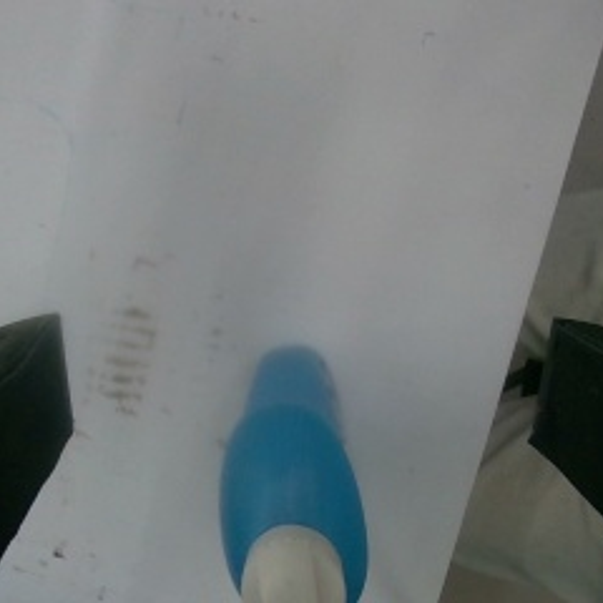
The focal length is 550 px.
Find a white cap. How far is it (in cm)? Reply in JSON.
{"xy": [292, 571], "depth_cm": 16.6}
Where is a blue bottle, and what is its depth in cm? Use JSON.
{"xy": [292, 513], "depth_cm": 18.4}
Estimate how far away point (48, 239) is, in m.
0.358
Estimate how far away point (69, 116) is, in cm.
34.9
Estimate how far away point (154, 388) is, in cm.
36.1
